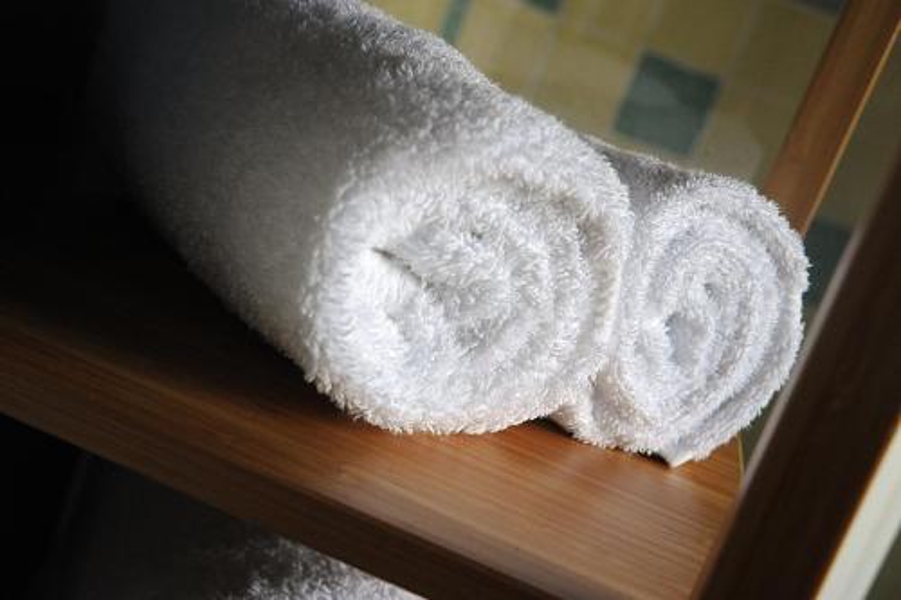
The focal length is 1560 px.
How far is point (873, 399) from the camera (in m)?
0.433
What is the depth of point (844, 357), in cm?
43.2
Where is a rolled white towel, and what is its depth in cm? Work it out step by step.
Position in the image: (694, 314)
Edge pixels: (665, 458), (723, 177)
Size in the image = √((723 - 665)² + (458 - 177)²) = 287 px
Physical size ≈ 11.0 cm
Depth = focal length × physical size / size in the image = 1560 × 11.0 / 287 = 59.8 cm
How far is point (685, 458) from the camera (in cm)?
61.4
